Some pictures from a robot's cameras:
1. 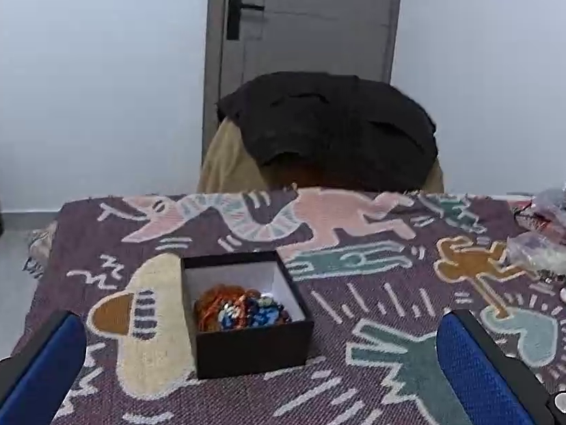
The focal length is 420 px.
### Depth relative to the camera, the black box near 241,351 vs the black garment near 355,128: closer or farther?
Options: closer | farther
closer

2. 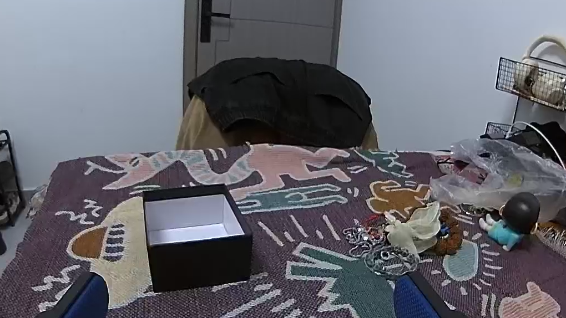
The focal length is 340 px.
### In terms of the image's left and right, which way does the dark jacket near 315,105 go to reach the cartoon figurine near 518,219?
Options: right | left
right

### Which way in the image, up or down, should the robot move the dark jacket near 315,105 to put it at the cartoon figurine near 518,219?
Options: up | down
down

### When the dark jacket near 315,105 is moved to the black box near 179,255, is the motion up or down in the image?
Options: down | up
down

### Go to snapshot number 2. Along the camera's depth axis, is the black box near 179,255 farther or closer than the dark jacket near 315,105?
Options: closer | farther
closer

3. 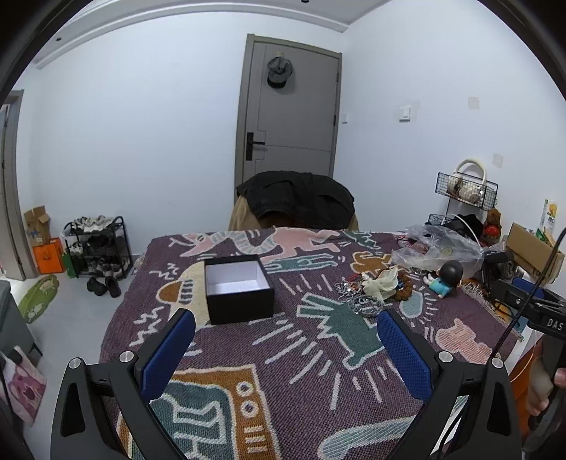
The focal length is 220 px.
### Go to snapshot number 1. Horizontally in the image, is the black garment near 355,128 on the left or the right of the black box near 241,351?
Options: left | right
right

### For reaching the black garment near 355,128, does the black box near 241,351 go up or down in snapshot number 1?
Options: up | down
up

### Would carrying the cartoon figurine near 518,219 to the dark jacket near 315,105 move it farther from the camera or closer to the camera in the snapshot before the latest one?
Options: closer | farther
farther

